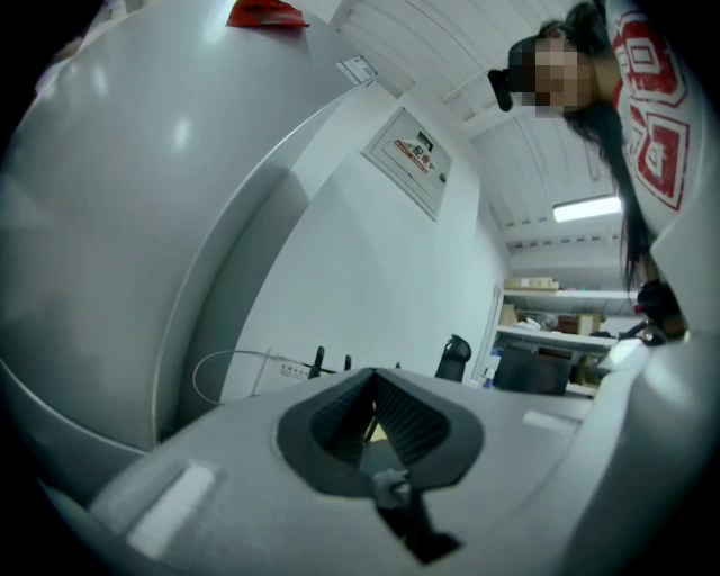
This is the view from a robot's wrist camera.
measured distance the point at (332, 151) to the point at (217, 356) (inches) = 34.8
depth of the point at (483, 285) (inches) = 49.8
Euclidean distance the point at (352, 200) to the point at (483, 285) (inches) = 52.3
